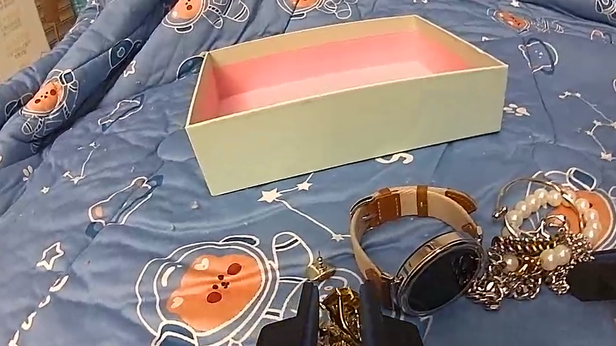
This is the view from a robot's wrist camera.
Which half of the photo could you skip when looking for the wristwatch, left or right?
left
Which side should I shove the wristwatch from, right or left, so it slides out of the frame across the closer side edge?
left
